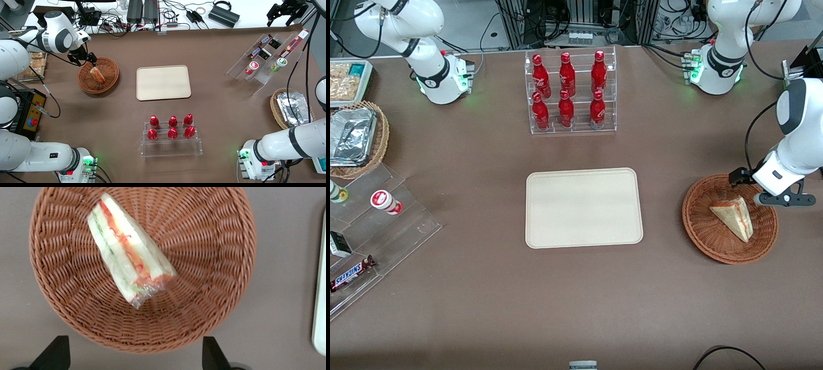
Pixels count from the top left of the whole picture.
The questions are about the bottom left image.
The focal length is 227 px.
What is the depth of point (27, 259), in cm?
34.8
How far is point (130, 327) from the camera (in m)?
0.343
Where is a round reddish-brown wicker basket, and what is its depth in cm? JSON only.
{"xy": [71, 188], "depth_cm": 29.2}
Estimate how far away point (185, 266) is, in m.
0.337
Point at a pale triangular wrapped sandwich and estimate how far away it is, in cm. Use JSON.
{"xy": [128, 255], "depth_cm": 23.9}
